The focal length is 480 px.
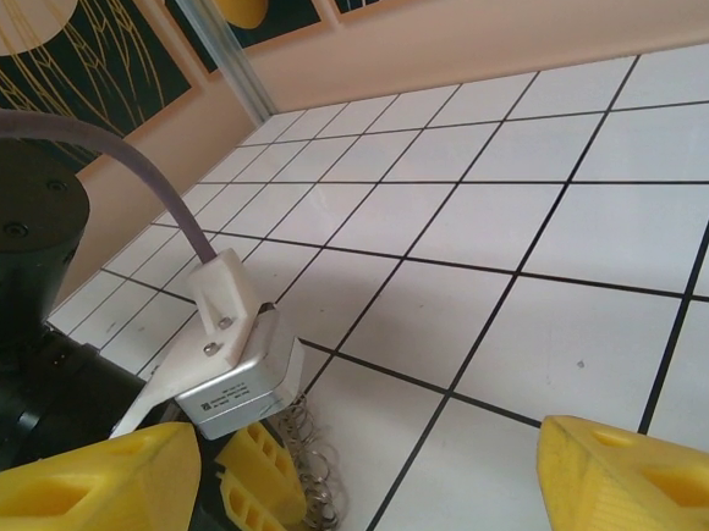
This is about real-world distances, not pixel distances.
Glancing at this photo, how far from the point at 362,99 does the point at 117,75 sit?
39.2 cm

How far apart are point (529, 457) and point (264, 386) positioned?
147mm

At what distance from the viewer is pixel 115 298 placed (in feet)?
1.977

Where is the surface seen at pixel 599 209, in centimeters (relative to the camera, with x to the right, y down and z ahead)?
(17.3, -4.0, 33.9)

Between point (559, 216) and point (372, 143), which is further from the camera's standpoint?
point (372, 143)

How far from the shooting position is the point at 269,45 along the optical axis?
825 millimetres

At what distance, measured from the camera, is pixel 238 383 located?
166 millimetres

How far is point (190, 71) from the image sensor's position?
2.777 ft

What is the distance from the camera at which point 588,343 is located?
0.268m

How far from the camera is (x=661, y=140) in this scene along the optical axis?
1.184 feet

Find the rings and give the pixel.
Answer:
(313,470)

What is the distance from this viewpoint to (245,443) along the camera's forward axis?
227mm

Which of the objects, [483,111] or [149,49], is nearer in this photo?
[483,111]

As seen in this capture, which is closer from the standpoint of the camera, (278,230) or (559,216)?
(559,216)

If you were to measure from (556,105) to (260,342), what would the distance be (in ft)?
1.357

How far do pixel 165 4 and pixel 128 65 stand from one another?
0.127 metres

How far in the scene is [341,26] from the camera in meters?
0.705

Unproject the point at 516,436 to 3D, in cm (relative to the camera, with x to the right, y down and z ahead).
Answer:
(8.4, 8.9, 24.8)
